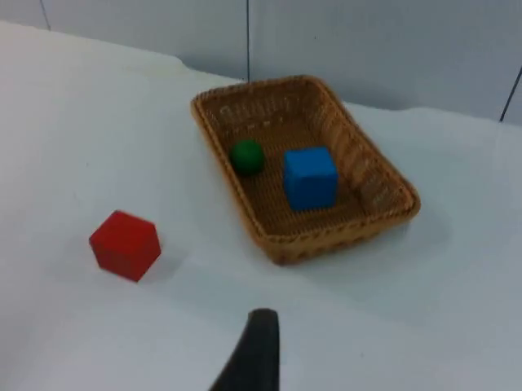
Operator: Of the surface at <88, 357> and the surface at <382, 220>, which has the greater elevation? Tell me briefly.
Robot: Of the surface at <88, 357> and the surface at <382, 220>, the surface at <382, 220> is higher.
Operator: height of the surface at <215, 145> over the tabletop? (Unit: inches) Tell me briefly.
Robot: Measured up from the tabletop, the surface at <215, 145> is at 2.6 in.
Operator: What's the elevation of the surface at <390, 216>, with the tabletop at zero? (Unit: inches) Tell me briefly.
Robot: Relative to the tabletop, the height of the surface at <390, 216> is 2.4 in.
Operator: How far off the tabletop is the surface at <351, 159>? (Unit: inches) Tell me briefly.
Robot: Relative to the tabletop, the height of the surface at <351, 159> is 1.4 in.
